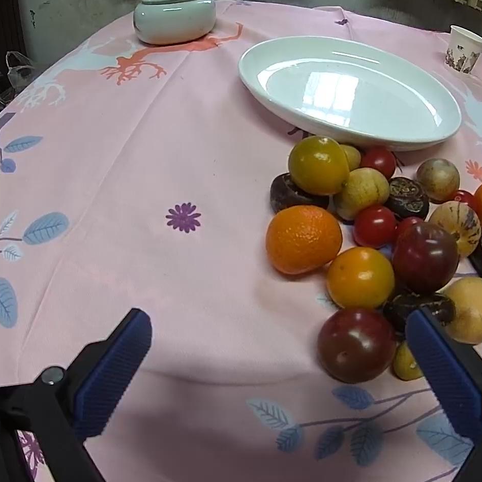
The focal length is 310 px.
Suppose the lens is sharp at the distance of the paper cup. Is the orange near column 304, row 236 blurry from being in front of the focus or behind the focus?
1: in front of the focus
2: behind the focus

1

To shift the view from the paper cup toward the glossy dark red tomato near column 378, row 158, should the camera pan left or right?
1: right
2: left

2

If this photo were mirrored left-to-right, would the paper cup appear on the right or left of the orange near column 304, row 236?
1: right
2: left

2

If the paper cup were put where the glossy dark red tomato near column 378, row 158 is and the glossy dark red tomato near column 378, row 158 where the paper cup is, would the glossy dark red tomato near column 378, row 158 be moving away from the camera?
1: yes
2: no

1

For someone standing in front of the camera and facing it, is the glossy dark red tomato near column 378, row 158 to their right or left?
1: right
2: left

2

